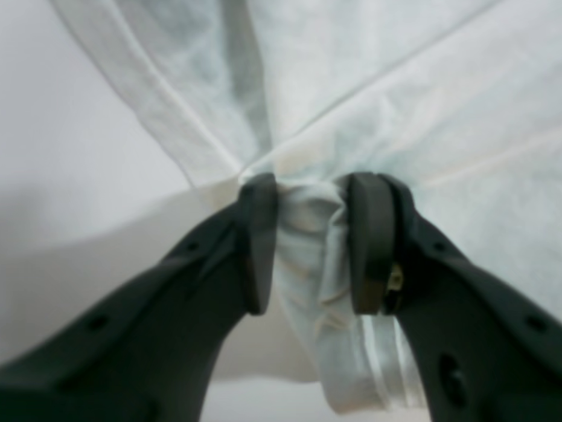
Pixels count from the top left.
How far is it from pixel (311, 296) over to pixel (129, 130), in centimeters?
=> 8.6 cm
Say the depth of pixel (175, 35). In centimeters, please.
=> 10.9 cm
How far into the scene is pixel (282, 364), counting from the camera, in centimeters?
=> 14.1 cm
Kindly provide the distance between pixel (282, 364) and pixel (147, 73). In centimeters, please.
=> 12.2 cm
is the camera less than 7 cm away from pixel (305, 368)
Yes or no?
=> No
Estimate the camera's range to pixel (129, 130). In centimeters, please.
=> 12.3 cm
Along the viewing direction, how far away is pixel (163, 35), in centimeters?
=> 10.9 cm
